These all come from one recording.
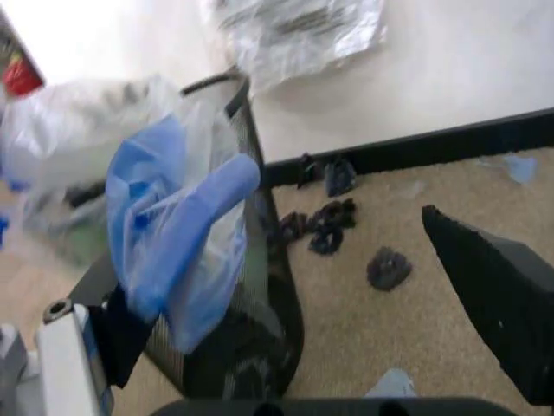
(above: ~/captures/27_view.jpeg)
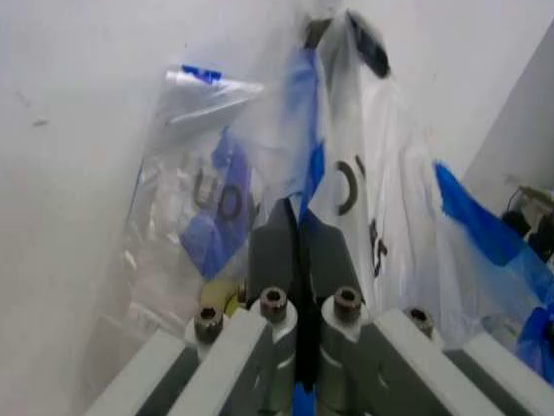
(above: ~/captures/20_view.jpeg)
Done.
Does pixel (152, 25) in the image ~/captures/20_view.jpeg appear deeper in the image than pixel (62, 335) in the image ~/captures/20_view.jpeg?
Nope
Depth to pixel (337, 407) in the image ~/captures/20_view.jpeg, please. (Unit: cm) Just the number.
8.9
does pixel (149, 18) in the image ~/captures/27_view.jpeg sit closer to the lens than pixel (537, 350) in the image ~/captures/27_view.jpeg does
Nope
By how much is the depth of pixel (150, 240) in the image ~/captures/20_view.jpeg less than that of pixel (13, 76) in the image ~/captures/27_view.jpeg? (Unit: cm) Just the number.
47.1
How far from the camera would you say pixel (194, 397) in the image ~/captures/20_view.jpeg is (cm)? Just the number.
5.9
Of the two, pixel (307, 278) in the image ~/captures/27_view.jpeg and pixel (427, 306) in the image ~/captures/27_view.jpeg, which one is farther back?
pixel (307, 278) in the image ~/captures/27_view.jpeg
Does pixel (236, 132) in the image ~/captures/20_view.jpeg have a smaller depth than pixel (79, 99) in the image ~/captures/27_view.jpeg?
Nope
